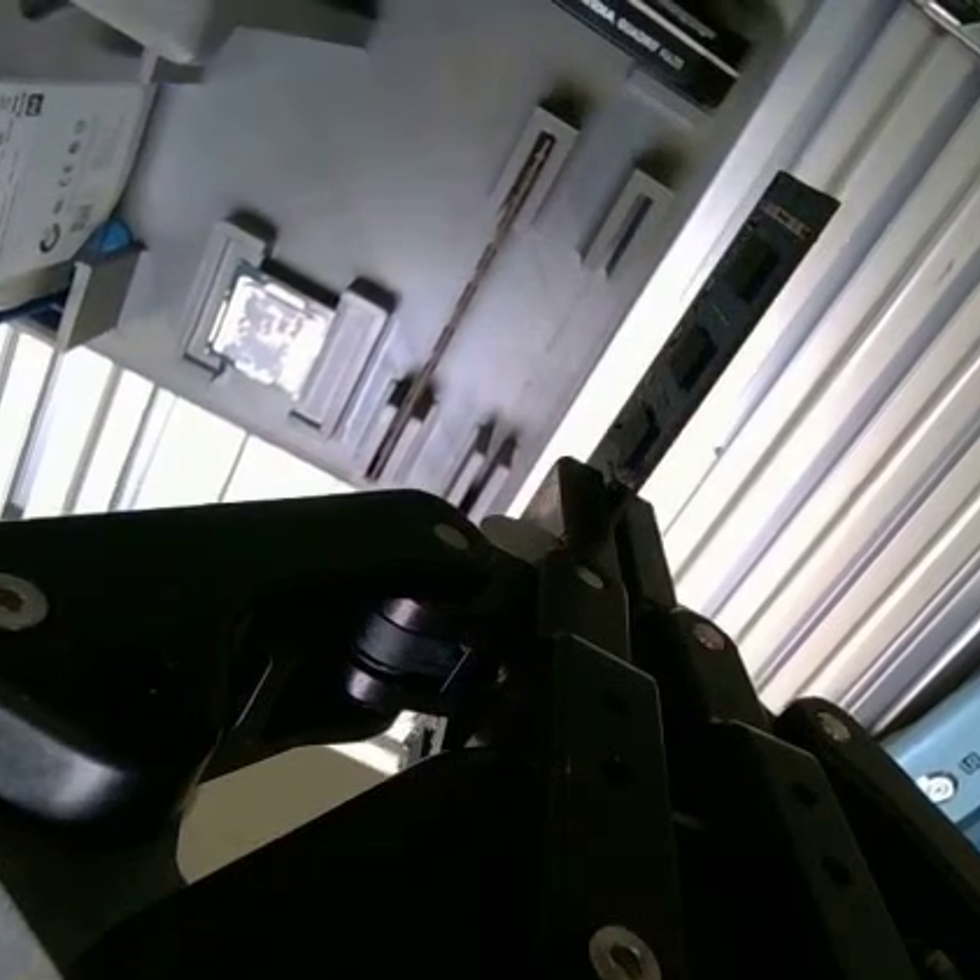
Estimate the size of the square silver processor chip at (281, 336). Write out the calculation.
Actual span ≈ 3.6 cm
Opposite edges: (223, 311), (318, 353)
Span in the image = √((318 − 223)² + (353 − 311)²) = 104 px
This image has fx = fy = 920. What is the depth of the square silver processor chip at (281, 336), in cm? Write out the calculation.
Distance from the camera = focal length × actual span / span in the image = 920 × 3.6 / 104 = 31.8 cm
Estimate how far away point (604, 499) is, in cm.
15.0
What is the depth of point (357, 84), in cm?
29.8
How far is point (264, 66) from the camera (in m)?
0.30
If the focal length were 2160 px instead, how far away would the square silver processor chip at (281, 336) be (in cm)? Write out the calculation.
Distance from the camera = focal length × actual span / span in the image = 2160 × 3.6 / 104 = 74.8 cm
